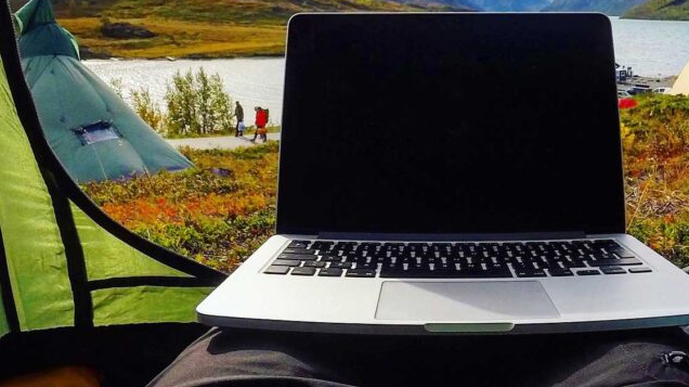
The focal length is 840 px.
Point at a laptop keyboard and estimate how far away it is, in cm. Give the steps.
Location: (457, 259)
Edge pixels: (268, 267), (651, 270)
Size in pixels = √((651 − 268)² + (270 − 267)²) = 383 px
Actual size ≈ 27.0 cm
Distance = focal length × actual size ÷ size in pixels = 840 × 27.0 ÷ 383 = 59.2 cm
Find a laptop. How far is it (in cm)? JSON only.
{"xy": [454, 186], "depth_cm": 63.6}
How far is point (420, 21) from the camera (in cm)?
63.0
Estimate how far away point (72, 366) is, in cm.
78.7
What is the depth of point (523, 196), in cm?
63.2
